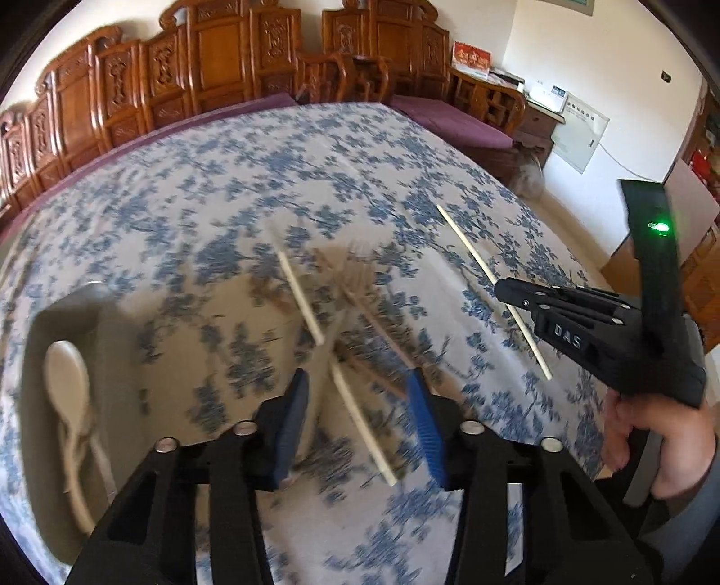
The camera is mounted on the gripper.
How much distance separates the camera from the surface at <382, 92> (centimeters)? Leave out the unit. 62.2
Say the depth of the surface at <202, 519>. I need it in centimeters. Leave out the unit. 11.4
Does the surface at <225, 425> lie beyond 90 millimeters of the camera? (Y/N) Y
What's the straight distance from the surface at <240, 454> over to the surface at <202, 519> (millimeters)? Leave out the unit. 125
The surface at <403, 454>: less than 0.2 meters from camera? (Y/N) Y
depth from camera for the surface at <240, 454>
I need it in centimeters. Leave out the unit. 6.4
